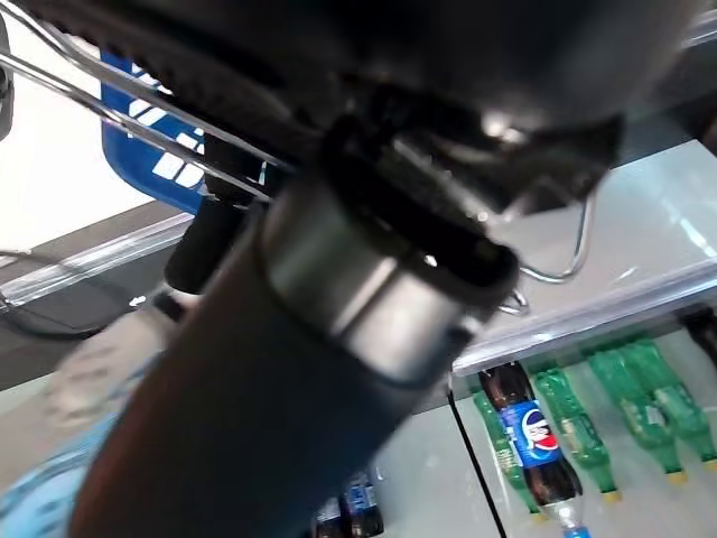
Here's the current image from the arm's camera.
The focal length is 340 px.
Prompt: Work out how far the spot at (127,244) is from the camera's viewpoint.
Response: 67.6 cm.

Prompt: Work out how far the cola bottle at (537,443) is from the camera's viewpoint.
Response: 42.2 cm.

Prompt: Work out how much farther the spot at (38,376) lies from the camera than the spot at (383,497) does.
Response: 26.1 cm.

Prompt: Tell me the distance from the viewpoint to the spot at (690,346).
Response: 61.3 cm.

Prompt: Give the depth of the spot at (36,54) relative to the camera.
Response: 46.0 cm.

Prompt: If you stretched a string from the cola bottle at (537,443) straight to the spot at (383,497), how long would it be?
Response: 35.3 cm.

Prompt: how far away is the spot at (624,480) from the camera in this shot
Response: 55.7 cm.

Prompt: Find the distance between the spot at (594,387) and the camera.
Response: 62.8 cm.

